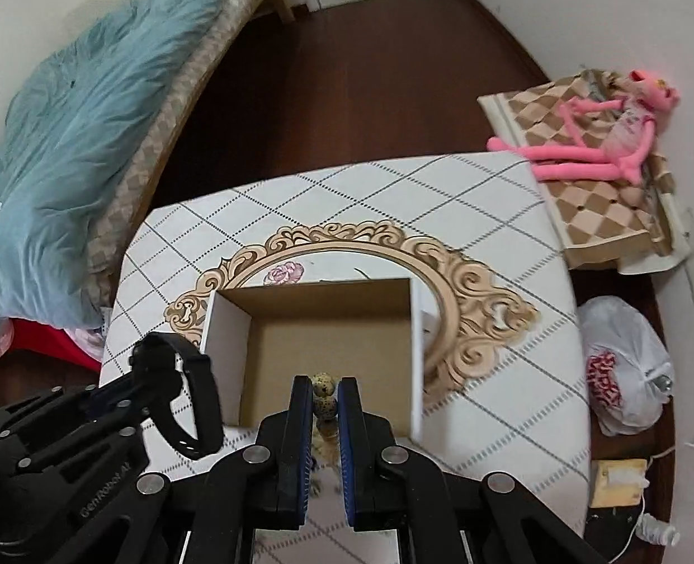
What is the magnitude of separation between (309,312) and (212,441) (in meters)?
0.177

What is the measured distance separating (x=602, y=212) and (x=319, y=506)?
68.7cm

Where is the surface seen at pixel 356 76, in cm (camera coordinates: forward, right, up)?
(125.5, 5.2, 85.6)

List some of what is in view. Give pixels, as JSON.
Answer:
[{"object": "watch", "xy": [184, 394]}, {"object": "wooden bead bracelet", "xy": [322, 394]}]

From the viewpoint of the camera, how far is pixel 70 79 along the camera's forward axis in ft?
3.693

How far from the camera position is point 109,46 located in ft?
3.584

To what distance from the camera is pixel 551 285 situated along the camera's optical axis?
29.5 centimetres

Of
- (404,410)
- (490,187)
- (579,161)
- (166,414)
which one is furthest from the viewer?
(579,161)

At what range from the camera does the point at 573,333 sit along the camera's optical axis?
0.271 metres

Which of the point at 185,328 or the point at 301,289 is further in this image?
the point at 185,328

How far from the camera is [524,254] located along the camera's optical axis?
315 millimetres

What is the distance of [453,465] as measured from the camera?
0.252m

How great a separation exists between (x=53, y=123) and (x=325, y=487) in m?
1.220

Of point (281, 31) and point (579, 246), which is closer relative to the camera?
point (579, 246)

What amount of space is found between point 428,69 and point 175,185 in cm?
111.9

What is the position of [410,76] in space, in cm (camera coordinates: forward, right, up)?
(118.3, 26.5, 81.8)

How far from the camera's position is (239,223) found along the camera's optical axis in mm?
423

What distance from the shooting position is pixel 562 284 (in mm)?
292
